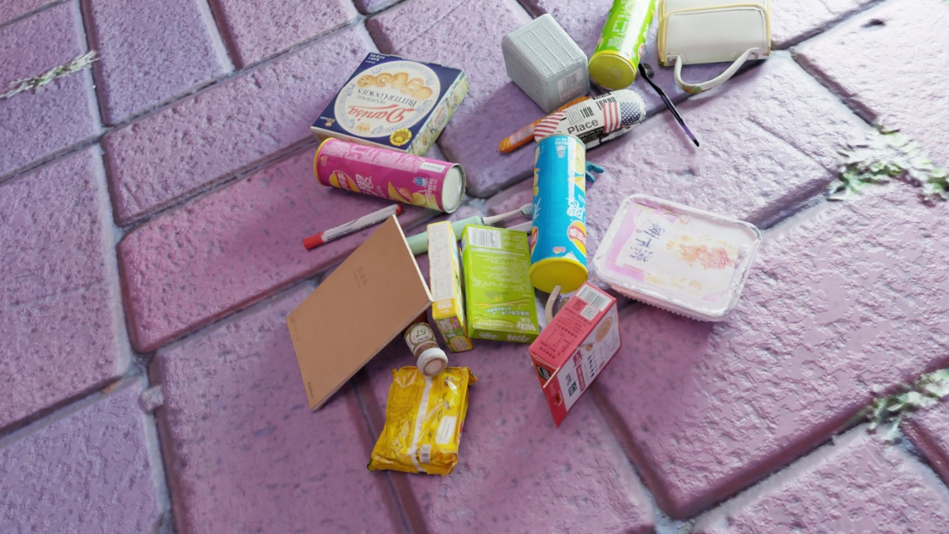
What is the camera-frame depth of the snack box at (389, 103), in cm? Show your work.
Edge pixels: (311, 128), (467, 80)
Actual size across the line of sight ≈ 25.2 cm
Size in pixels = √((467 - 311)² + (128 - 80)²) = 163 px
Focal length ≈ 780 px
Distance = focal length · actual size / size in pixels = 780 · 25.2 / 163 = 120.6 cm
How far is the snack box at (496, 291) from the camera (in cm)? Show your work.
Edge pixels: (496, 227), (504, 341)
Actual size across the line of sight ≈ 14.2 cm
Size in pixels = √((504 - 496)² + (341 - 227)²) = 114 px
Distance = focal length · actual size / size in pixels = 780 · 14.2 / 114 = 97.2 cm
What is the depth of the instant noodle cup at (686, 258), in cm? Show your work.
Edge pixels: (605, 233), (746, 279)
Actual size across the line of sight ≈ 17.7 cm
Size in pixels = √((746 - 605)² + (279 - 233)²) = 148 px
Distance = focal length · actual size / size in pixels = 780 · 17.7 / 148 = 93.3 cm
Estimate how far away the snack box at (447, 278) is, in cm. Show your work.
Edge pixels: (437, 222), (455, 352)
Actual size across the line of sight ≈ 16.1 cm
Size in pixels = √((455 - 437)² + (352 - 222)²) = 131 px
Distance = focal length · actual size / size in pixels = 780 · 16.1 / 131 = 95.9 cm
